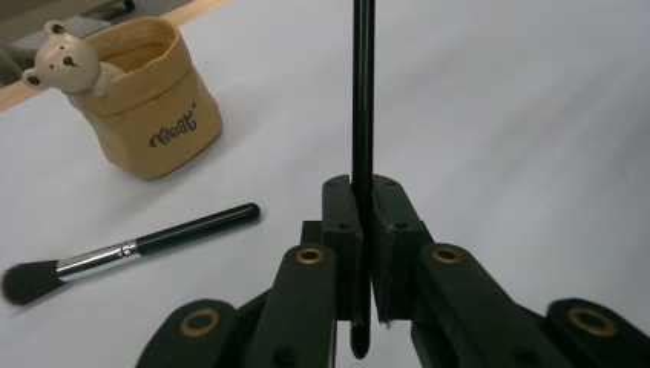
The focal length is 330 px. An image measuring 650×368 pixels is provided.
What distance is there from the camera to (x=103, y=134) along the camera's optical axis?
0.207 m

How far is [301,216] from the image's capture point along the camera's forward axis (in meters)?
0.206

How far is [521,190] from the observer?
19.8cm

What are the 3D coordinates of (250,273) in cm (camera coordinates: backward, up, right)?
(-18.8, -5.1, -4.3)

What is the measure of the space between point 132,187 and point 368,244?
21.3cm

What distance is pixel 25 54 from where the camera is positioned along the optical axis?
1460 mm

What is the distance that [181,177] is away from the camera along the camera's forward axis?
9.37 inches

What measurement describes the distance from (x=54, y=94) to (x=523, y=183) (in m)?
0.412

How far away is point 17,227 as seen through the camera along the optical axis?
0.229m

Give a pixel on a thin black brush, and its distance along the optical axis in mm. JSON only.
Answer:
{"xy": [362, 98], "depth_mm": 79}

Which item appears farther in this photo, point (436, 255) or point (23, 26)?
point (23, 26)

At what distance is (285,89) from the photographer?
0.926ft

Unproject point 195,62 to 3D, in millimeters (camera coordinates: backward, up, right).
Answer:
(-325, 119, -128)

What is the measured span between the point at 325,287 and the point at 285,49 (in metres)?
0.298

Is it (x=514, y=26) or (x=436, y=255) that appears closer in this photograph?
(x=436, y=255)

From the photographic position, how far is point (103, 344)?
175 mm

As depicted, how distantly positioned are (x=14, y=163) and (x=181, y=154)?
6.23 inches

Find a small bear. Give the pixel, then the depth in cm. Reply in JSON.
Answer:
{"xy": [68, 60], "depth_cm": 16.0}

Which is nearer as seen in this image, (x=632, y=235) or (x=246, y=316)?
(x=246, y=316)
